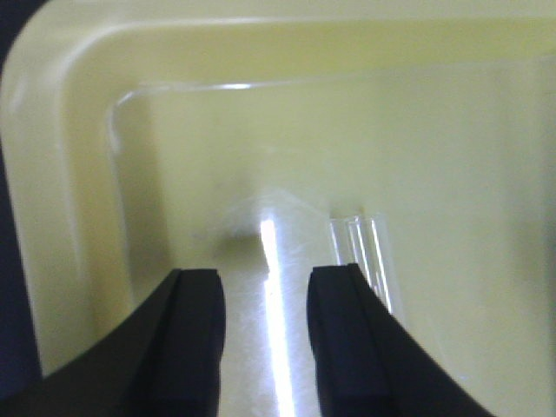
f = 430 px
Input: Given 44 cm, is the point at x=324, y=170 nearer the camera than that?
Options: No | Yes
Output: Yes
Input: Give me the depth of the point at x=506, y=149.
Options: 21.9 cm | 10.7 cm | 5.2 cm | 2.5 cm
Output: 21.9 cm
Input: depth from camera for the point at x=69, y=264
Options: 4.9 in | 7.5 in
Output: 4.9 in
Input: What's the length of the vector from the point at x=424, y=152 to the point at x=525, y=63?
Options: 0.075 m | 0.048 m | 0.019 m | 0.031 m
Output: 0.075 m
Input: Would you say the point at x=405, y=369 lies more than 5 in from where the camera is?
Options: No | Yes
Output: No
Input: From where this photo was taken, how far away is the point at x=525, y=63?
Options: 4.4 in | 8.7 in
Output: 8.7 in
